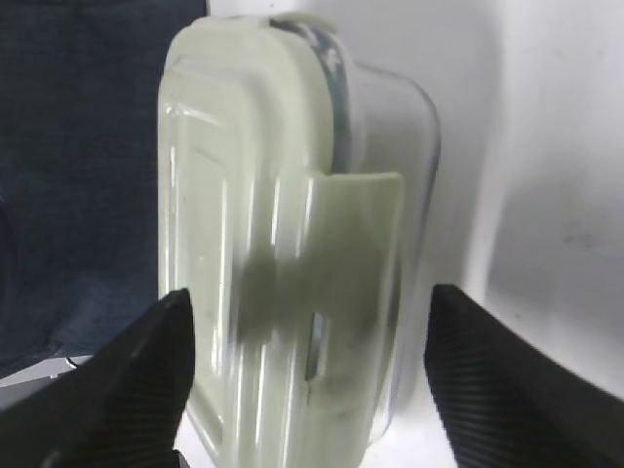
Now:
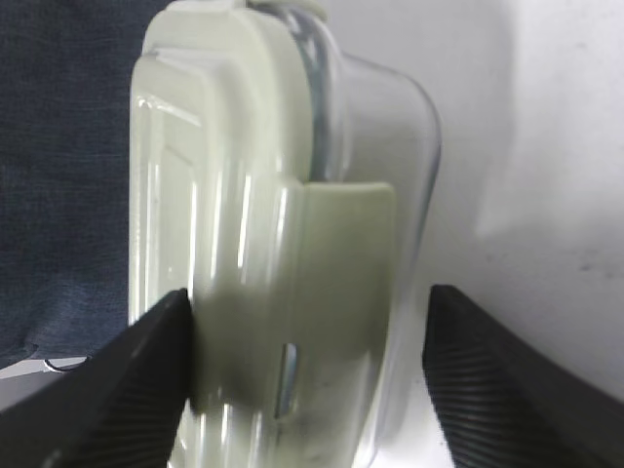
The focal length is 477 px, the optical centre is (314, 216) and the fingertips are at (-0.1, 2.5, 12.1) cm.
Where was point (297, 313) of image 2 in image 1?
[322, 287]
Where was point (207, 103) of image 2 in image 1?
[238, 110]
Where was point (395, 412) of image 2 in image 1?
[407, 380]
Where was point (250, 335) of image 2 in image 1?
[281, 309]
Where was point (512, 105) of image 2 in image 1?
[501, 104]
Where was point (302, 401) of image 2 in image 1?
[328, 364]
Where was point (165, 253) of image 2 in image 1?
[195, 244]
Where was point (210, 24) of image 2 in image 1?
[236, 39]
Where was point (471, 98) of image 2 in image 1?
[465, 98]
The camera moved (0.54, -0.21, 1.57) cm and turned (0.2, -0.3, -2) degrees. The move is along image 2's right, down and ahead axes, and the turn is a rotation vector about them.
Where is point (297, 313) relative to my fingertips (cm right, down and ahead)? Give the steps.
Same point in image 1: (322, 287)
Lens distortion: small
Without the rotation = (322, 287) rotated by (-0.2, 0.3, 2) degrees = (322, 289)
Parallax in x = 322 - 297 = 25 px
Pixels from centre = 322 - 314 = 8 px
Depth = (focal length · move right - pixels from centre · move ahead) / parallax = (477 · 0.54 - 8 · 1.57) / 25 = (257.58 - 12.56) / 25 = 245.02 / 25 = 9.8 cm
Right of the camera = (x - centre x) · depth / focal length = (297 - 314) · 9.8 / 477 = -0.3 cm
Down from the camera = (y - centre y) · depth / focal length = (313 - 216) · 9.8 / 477 = 2.0 cm
Offset = (right, down, depth) - fingertips = (-0.3, 2.0, 9.8) - (-0.1, 2.5, 12.1) = (-0.2, -0.5, -2.3) cm
Is that point where the fingertips would close? maybe
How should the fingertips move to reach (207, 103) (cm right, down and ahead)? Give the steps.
Same point in image 1: (238, 110)
Lens distortion: small
Without the rotation = (238, 110) rotated by (-0.2, 0.3, 2) degrees = (244, 109)
Parallax in x = 244 - 207 = 37 px
Pixels from centre = 244 - 314 = -70 px
Depth = (focal length · move right - pixels from centre · move ahead) / parallax = (477 · 0.54 - (-70) · 1.57) / 37 = (257.58 - (-109.9)) / 37 = 367.48 / 37 = 9.9 cm
Right of the camera = (x - centre x) · depth / focal length = (207 - 314) · 9.9 / 477 = -2.2 cm
Down from the camera = (y - centre y) · depth / focal length = (103 - 216) · 9.9 / 477 = -2.3 cm
Offset = (right, down, depth) - fingertips = (-2.2, -2.3, 9.9) - (-0.1, 2.5, 12.1) = (-2.1, -4.8, -2.2) cm
Is that point where the fingertips would close? no
